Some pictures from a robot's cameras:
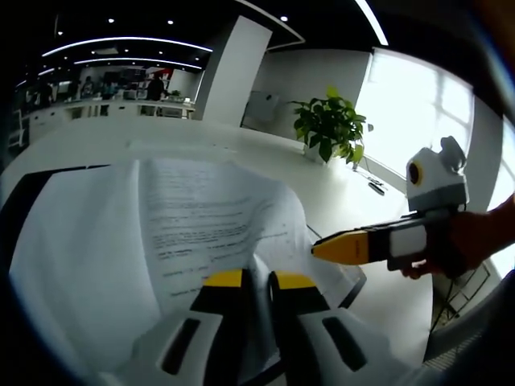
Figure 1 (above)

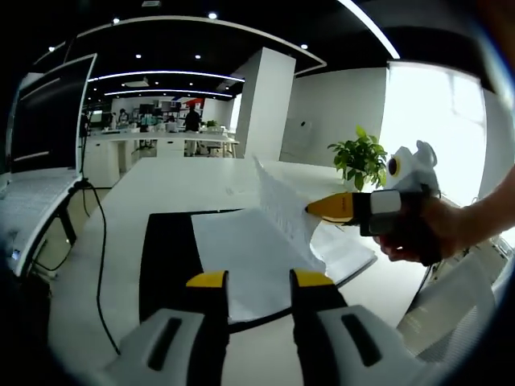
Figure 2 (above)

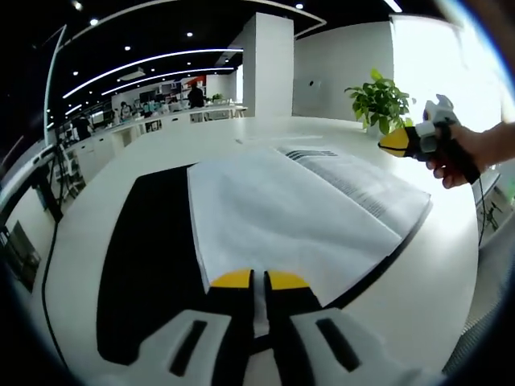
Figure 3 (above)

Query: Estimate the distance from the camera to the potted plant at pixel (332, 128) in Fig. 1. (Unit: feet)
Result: Around 2.0 ft.
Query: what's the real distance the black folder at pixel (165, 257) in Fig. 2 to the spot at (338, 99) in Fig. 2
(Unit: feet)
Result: Around 11.4 ft.
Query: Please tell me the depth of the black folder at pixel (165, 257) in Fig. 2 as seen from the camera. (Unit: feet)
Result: Around 0.8 ft.
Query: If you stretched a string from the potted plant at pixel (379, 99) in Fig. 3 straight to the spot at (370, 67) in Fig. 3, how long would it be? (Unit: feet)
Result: Around 7.3 ft.
